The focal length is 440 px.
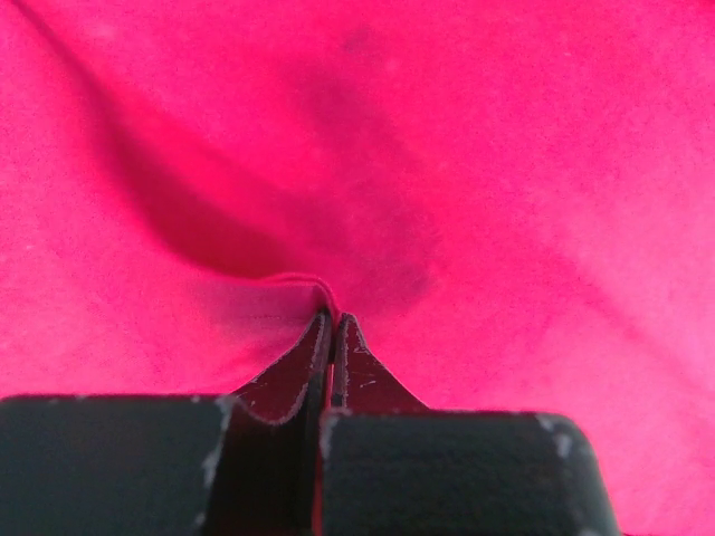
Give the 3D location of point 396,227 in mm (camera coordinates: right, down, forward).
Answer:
(14, -15, 154)

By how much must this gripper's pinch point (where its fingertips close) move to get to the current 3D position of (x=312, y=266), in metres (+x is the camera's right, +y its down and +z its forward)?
(-0.009, -0.019, 0.005)

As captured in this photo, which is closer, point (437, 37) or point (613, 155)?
point (437, 37)

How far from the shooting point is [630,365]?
0.729 ft

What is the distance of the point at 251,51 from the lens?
0.116 metres

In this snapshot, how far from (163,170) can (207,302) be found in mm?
47

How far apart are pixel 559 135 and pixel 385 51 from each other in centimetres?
6.9

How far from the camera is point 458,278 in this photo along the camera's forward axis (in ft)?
0.562

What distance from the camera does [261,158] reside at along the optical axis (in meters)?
0.132

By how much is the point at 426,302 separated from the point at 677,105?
115 mm

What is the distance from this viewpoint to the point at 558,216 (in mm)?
168

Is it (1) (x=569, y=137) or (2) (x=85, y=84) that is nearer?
(2) (x=85, y=84)

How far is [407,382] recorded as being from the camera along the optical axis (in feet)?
0.634

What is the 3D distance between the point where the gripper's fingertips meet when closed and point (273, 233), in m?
0.037

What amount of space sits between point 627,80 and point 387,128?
0.086 m

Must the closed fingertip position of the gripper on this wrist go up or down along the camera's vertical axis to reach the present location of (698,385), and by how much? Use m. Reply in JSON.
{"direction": "down", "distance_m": 0.048}

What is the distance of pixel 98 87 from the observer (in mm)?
112

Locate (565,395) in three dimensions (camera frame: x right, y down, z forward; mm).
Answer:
(108, 64, 222)

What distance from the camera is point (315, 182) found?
0.139m

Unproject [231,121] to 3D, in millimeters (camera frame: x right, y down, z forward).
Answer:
(-35, -43, 124)

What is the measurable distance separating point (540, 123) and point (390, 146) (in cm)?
5.3

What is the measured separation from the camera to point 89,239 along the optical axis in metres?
0.131

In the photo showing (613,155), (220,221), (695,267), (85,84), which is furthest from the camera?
(695,267)

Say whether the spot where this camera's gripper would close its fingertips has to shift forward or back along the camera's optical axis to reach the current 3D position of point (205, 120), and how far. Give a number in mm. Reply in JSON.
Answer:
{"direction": "back", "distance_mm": 27}

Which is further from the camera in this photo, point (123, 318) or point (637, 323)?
point (637, 323)

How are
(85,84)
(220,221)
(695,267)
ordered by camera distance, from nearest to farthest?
(85,84) → (220,221) → (695,267)
